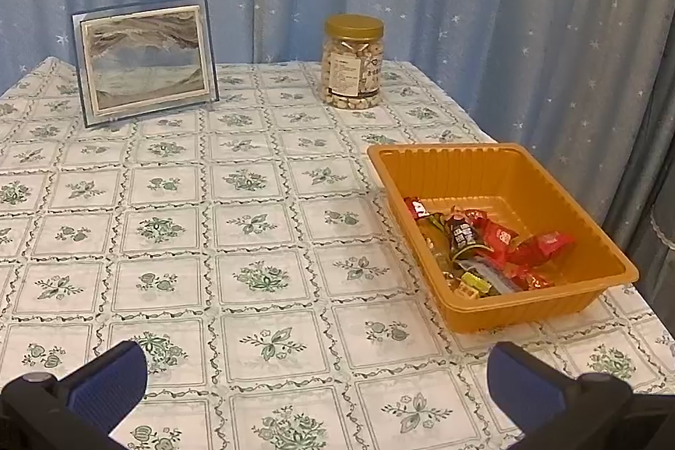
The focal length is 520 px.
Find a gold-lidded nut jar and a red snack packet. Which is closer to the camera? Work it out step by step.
Gold-lidded nut jar: at (352, 44), depth ~ 79.3 cm
Red snack packet: at (538, 248), depth ~ 50.2 cm
Compare the depths: 50.2 < 79.3
Closer to the camera: red snack packet
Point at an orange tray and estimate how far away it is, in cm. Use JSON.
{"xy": [499, 179], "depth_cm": 64.9}
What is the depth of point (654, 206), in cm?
137.2
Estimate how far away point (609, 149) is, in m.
1.383
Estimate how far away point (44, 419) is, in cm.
7.4
